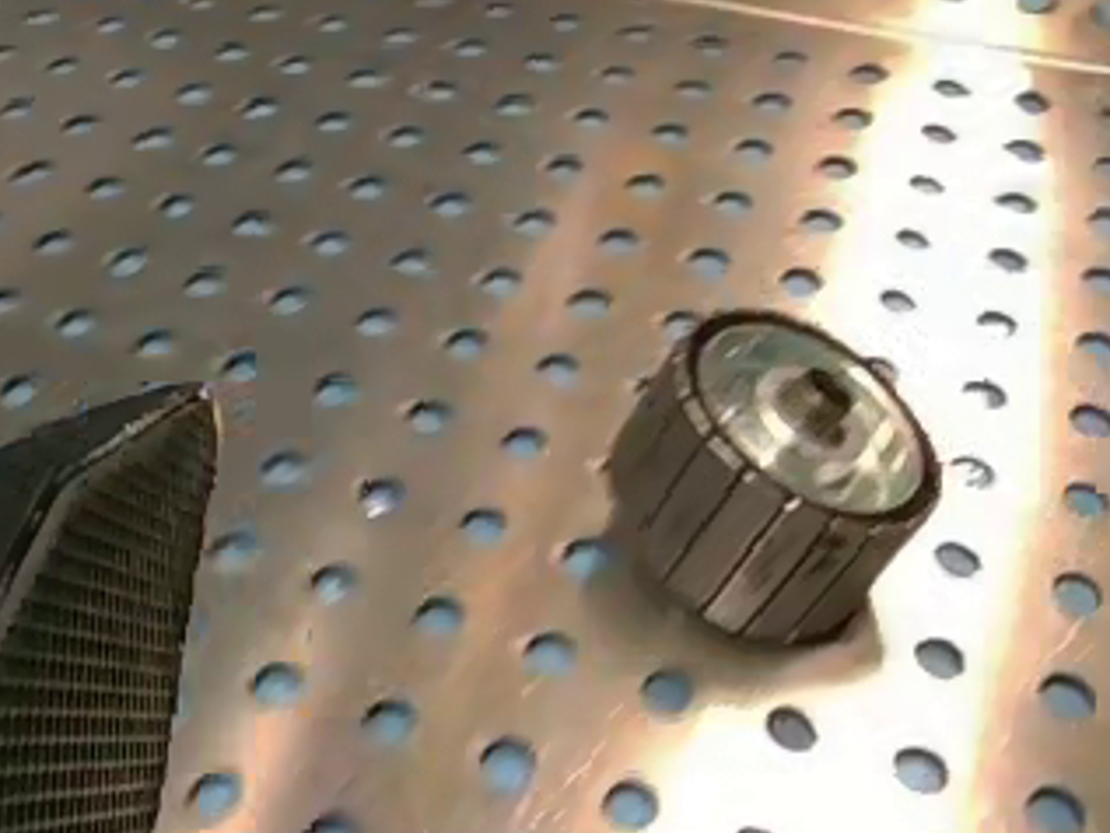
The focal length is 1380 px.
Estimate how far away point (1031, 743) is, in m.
0.170
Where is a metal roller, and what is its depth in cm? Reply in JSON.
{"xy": [772, 467], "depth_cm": 17.3}
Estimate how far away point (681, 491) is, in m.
0.182
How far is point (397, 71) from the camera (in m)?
0.278
